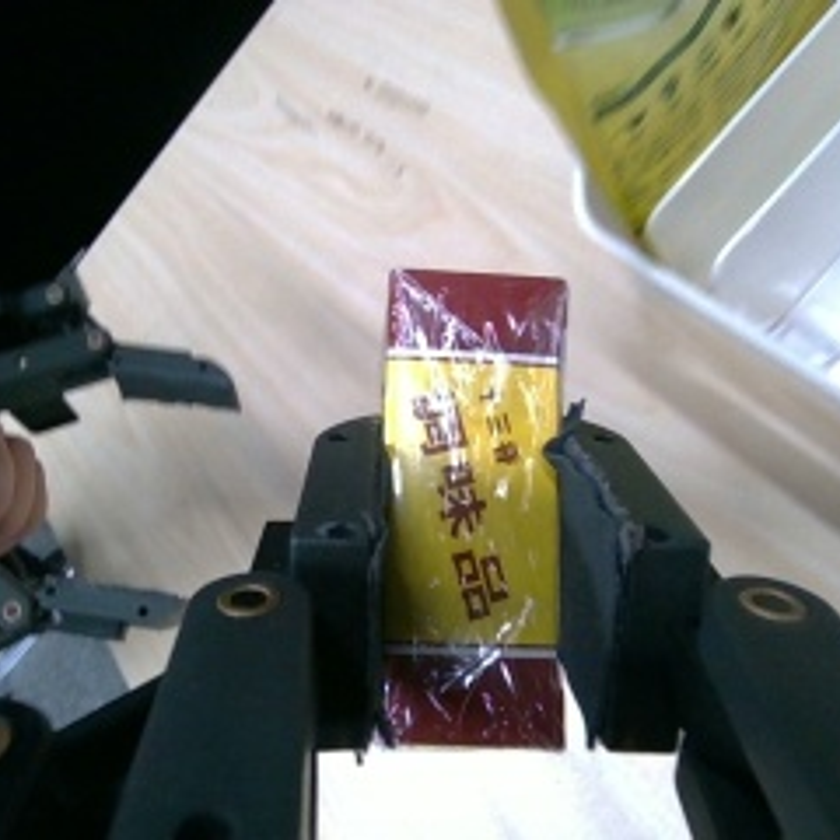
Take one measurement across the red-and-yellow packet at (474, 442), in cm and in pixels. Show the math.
Actual size ≈ 6.4 cm
Endpoints: (472, 743), (476, 274)
Apparent size = √((476 - 472)² + (743 - 274)²) = 469 px
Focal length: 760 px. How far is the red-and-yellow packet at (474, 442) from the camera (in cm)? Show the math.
Distance = focal length × actual size / apparent size = 760 × 6.4 / 469 = 10.4 cm
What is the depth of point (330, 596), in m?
0.077
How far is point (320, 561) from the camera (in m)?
0.077
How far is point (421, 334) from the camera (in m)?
0.109
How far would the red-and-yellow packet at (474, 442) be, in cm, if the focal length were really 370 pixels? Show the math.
Distance = focal length × actual size / apparent size = 370 × 6.4 / 469 = 5.0 cm
